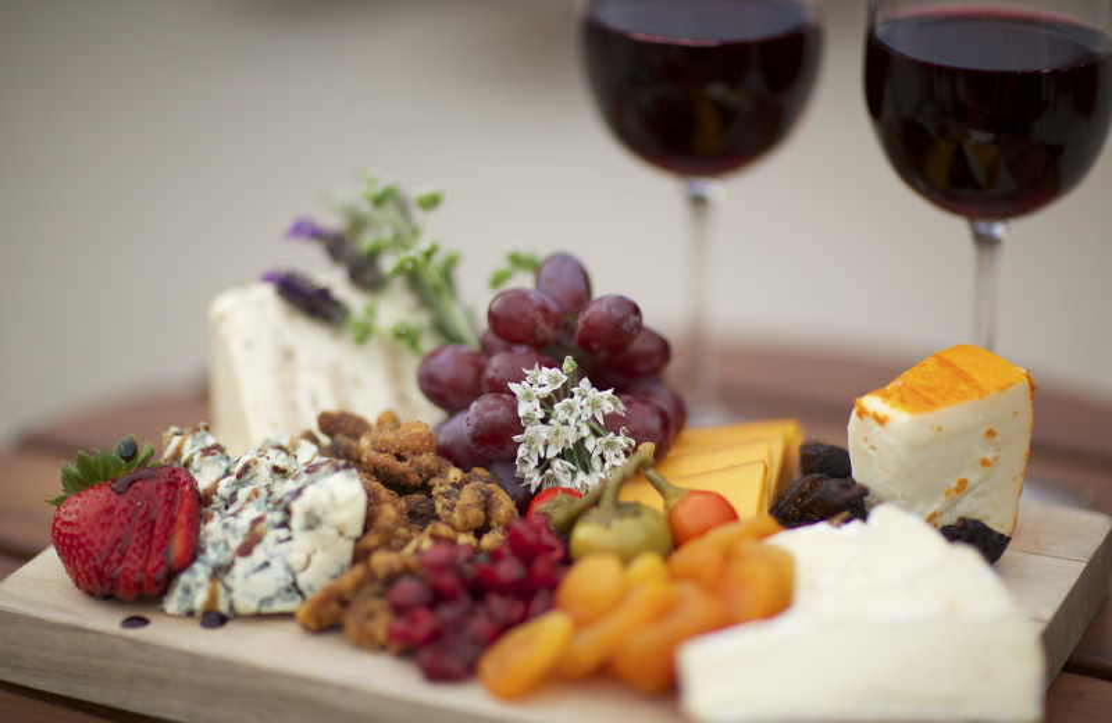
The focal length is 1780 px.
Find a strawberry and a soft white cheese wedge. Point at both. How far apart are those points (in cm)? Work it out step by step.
Strawberry: at (125, 522), depth ≈ 47.7 cm
Soft white cheese wedge: at (303, 366), depth ≈ 59.5 cm
Gap across the image ≈ 5.2 cm
Depth gap = 59.5 − 47.7 = 11.8 cm
Distance = √(gap across the image² + depth gap²) = √(5.2² + 11.8²) = 12.9 cm
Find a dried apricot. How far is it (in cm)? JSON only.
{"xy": [616, 627], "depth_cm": 43.1}
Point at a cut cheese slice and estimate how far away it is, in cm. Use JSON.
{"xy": [947, 438], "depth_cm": 47.2}
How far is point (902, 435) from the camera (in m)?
0.469
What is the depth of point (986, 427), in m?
0.475
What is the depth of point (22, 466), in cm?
62.7
